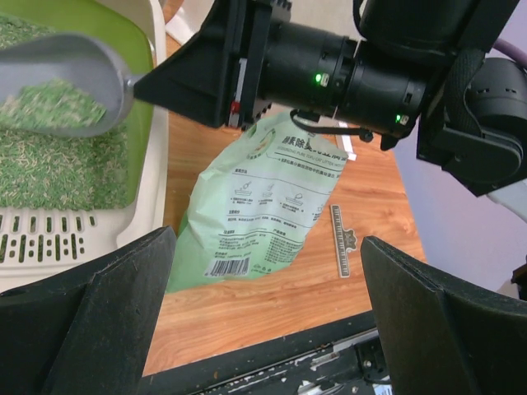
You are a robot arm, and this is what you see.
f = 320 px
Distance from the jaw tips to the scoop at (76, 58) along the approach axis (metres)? 0.188 m.
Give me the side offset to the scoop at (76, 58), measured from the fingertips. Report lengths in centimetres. Left by 17.2 cm.
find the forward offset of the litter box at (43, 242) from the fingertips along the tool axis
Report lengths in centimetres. 7.1 cm.
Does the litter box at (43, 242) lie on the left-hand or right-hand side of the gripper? Left.
